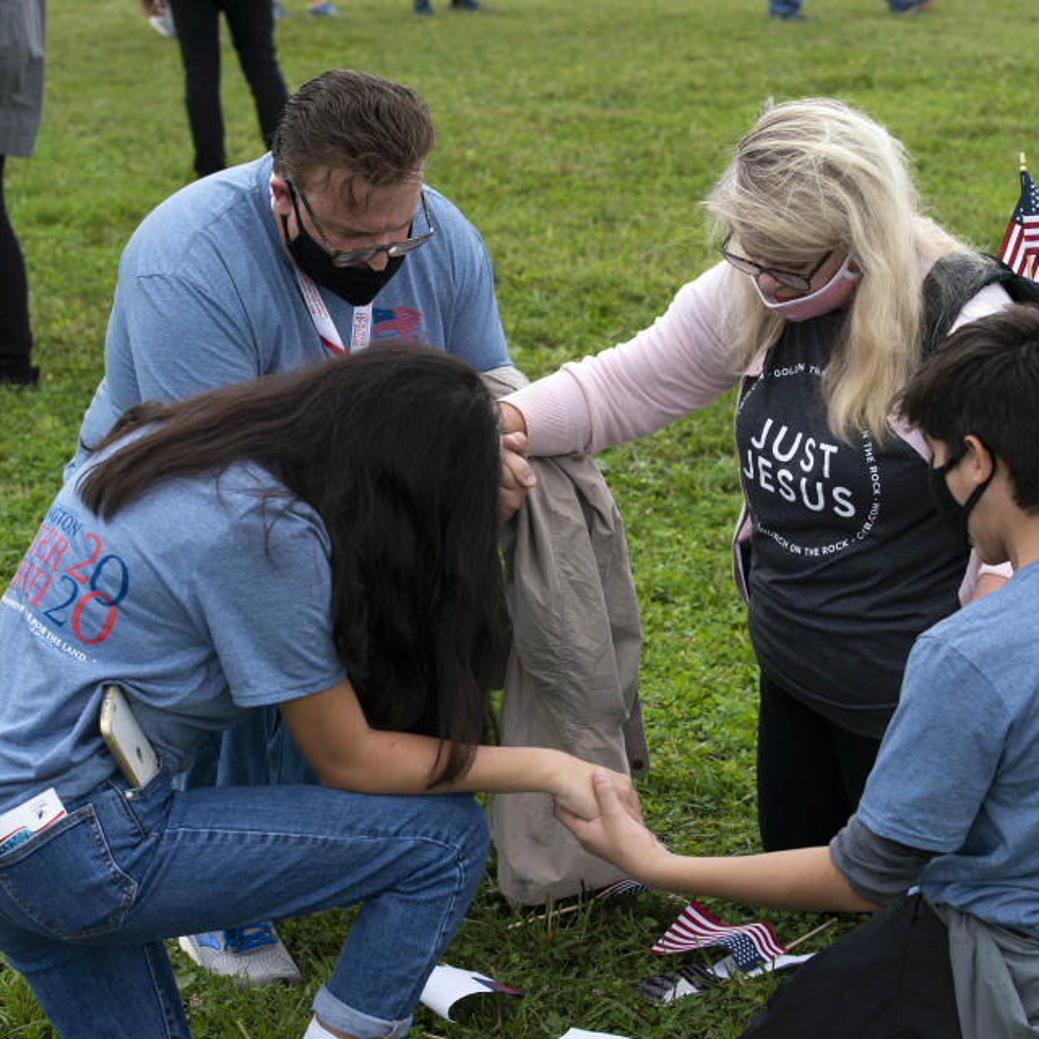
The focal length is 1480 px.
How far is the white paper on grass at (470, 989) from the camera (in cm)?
281.2
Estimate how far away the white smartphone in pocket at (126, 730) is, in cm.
207.4
